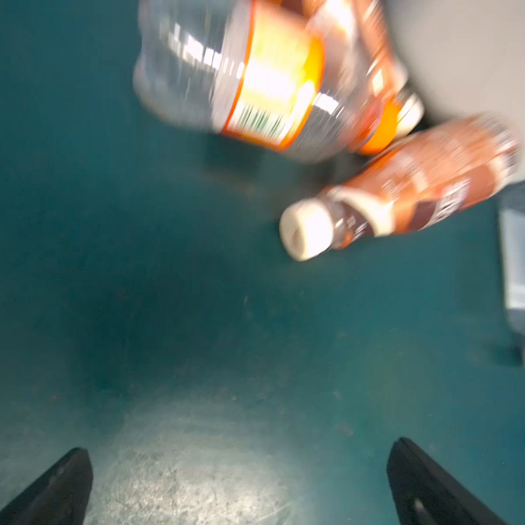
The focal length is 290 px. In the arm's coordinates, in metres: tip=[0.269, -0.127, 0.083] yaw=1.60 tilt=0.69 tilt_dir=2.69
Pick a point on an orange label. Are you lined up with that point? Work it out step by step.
Orange label: at (278, 77)
Spot straight below the gripper: (185, 400)
Gap right in the image ≈ 0.030 m
Gap up in the image ≈ 0.145 m
Image right, in the arm's axes = (cos(yaw), sin(yaw)) = (cos(1.60), sin(1.60)) = (-0.029, 1.000)
Image up, in the arm's axes = (-sin(yaw), cos(yaw)) = (-1.000, -0.029)
Move = gap right × image right + gap up × image up = 0.030 × (-0.029, 1.000) + 0.145 × (-1.000, -0.029) = (-0.146, 0.026) m
New position = tip + move = (0.269, -0.127) + (-0.146, 0.026) = (0.123, -0.101) m
Distance to move = √((-0.146)² + 0.026²) = 0.148 m
Lined up (within 0.02 m)? 0.148 ≥ 0.02, so no
